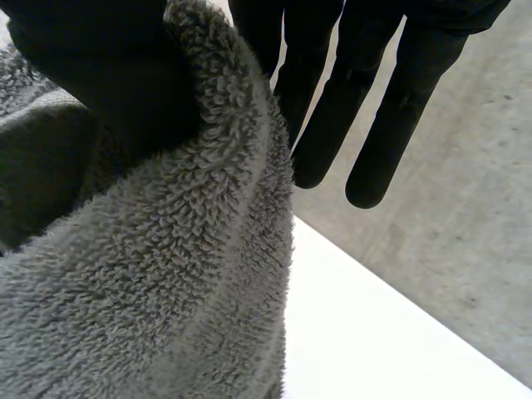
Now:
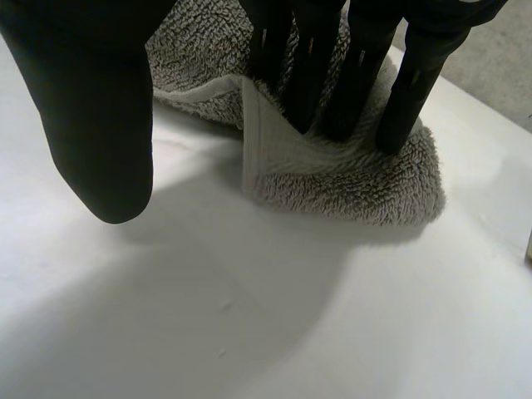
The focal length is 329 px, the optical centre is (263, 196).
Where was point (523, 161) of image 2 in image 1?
out of view
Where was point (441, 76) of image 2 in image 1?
[476, 347]
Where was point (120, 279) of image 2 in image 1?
out of view
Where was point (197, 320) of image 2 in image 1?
out of view
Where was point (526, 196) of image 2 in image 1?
out of view
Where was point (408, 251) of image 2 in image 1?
out of view
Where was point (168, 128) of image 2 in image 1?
out of view
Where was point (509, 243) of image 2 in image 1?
out of view
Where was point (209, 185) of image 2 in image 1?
out of view
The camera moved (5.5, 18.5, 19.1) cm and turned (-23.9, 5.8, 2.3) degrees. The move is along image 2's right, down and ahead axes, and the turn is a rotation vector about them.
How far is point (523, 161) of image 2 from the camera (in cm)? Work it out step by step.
Same point in image 1: out of view, so can't triangulate
Depth ≈ 36.1 cm
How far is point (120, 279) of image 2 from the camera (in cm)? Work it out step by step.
Same point in image 1: out of view, so can't triangulate
Depth ≈ 11.0 cm
